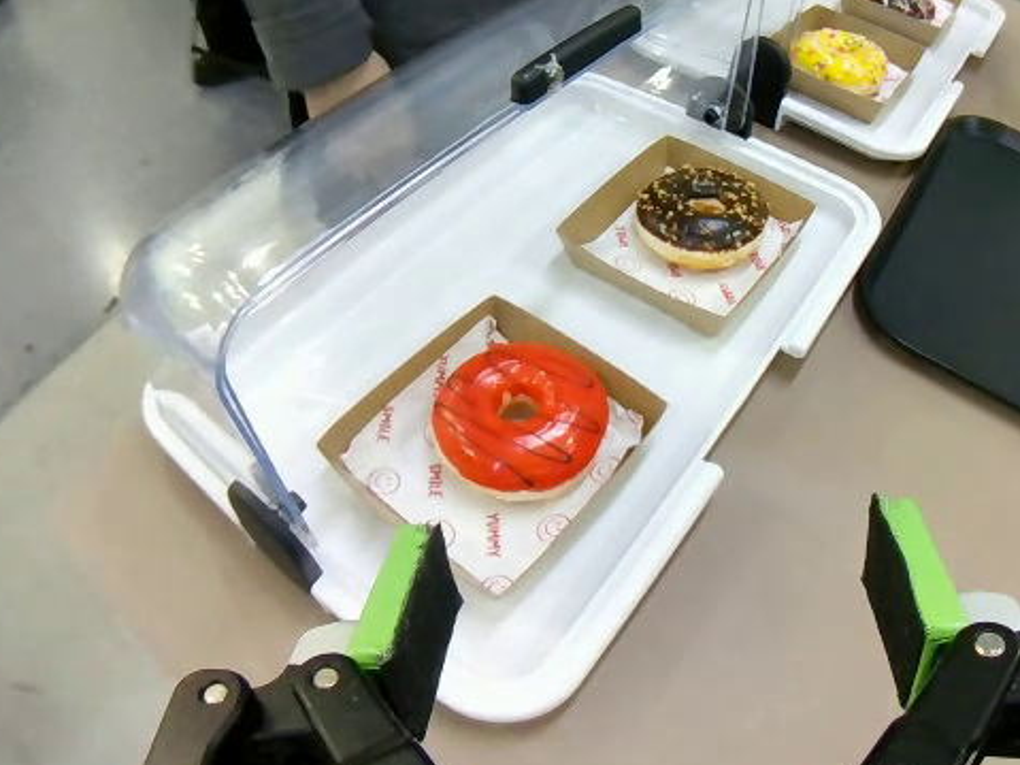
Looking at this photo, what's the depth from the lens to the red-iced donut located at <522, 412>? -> It's roughly 412 mm from the lens.
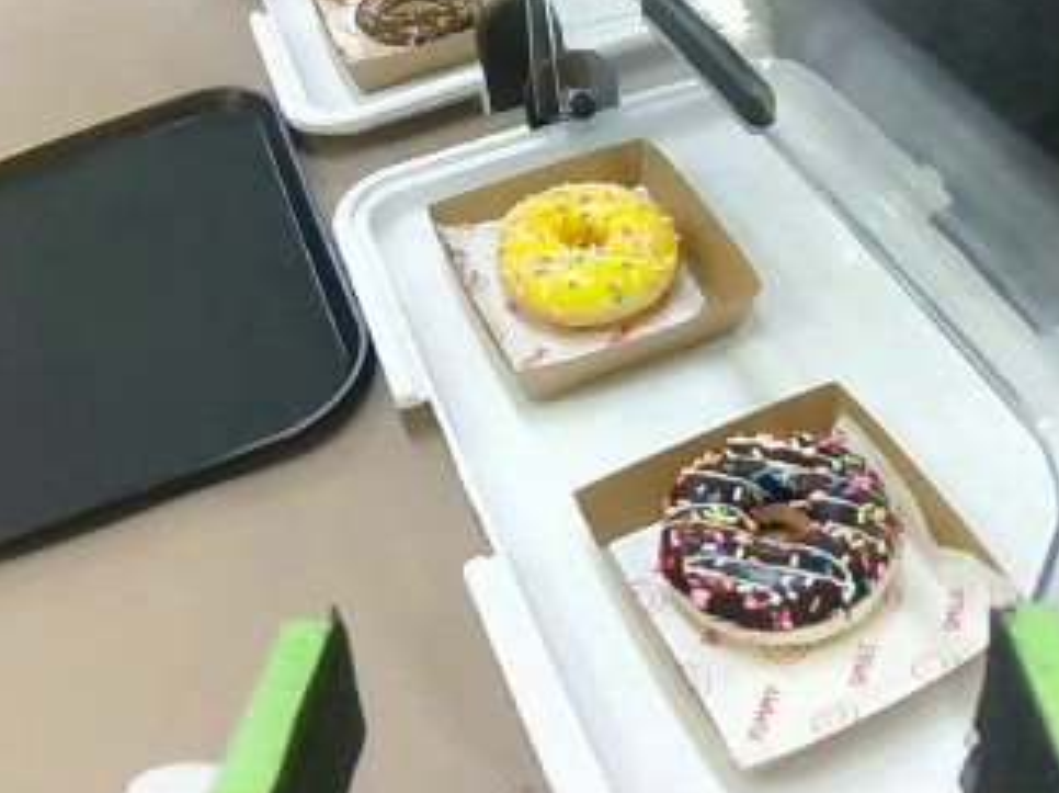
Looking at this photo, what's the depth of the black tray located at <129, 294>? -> It's roughly 642 mm from the lens.
